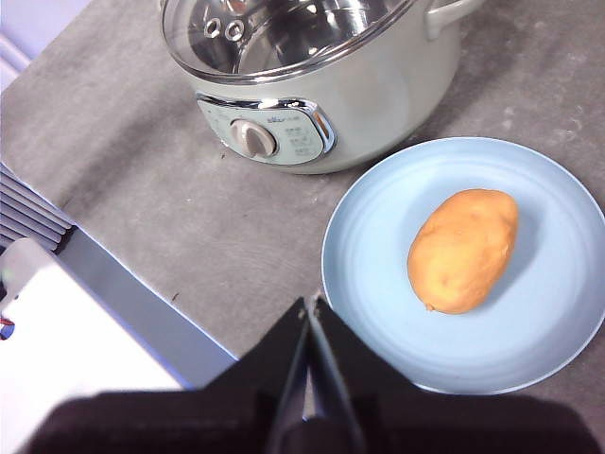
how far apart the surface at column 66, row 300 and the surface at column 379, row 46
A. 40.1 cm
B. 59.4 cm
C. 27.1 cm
A

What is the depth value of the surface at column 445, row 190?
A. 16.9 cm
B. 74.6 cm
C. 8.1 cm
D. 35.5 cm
D

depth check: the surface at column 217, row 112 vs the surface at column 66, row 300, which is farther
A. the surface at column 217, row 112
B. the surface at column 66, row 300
B

